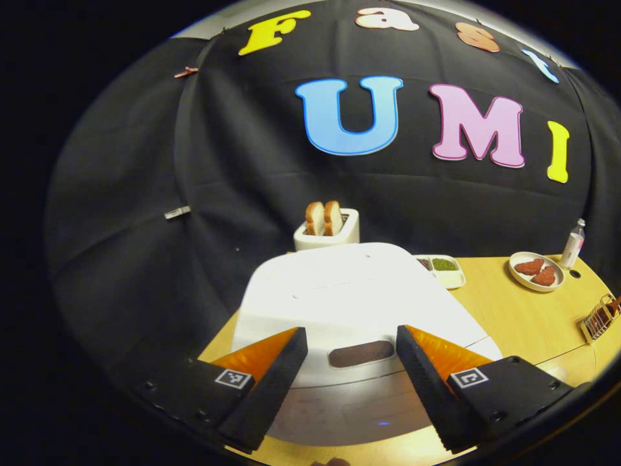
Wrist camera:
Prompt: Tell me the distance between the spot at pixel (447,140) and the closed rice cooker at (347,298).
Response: about 22.7 in

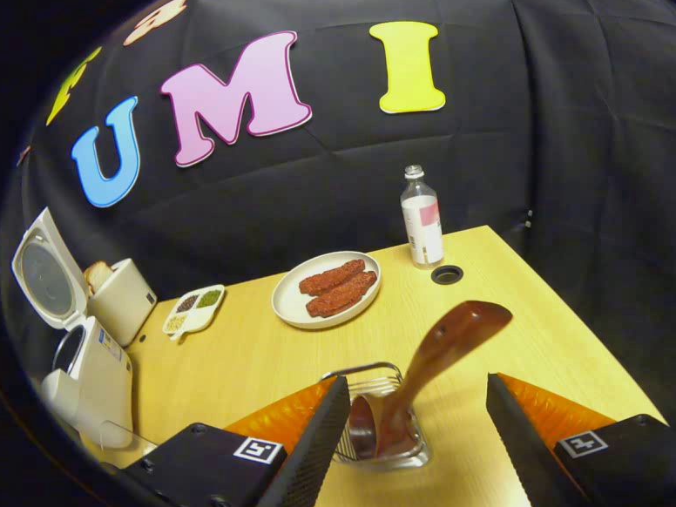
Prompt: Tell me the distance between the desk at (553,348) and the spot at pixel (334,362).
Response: about 11.1 in

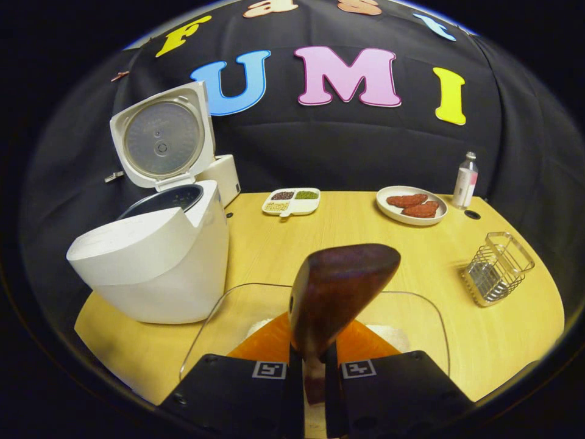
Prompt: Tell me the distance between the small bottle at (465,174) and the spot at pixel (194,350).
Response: about 30.5 in

